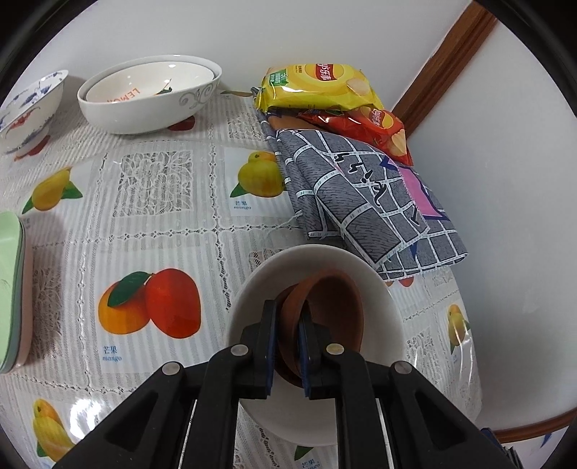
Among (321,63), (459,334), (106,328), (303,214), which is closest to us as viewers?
(106,328)

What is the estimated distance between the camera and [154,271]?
15.0 cm

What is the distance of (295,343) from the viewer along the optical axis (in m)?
0.10

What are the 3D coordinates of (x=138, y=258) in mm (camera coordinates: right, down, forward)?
(-116, 6, 148)

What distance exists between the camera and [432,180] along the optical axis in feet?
1.39

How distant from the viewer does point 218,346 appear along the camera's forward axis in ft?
0.47

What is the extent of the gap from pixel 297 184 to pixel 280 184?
3.3 cm

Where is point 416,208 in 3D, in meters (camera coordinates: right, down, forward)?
(0.181, -0.059, 0.266)

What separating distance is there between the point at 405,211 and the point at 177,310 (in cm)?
28.0

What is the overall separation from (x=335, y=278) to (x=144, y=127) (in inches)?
9.50

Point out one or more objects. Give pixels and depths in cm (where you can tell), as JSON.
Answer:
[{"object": "brown bowl", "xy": [335, 307], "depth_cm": 14.1}, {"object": "white patterned bowl", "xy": [382, 314], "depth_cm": 14.6}, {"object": "blue-patterned bowl", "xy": [28, 108]}, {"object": "grey checked cloth", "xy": [360, 194], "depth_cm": 17.9}, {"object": "large white bowl", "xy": [151, 119], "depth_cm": 17.2}]

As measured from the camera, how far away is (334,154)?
0.778 feet

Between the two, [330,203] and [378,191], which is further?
[378,191]

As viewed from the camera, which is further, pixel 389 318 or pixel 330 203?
pixel 330 203

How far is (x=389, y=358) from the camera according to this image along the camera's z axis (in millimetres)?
132

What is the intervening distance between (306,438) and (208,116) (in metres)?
0.35

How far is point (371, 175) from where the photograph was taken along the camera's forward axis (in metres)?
0.25

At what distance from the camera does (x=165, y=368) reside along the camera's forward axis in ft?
0.21
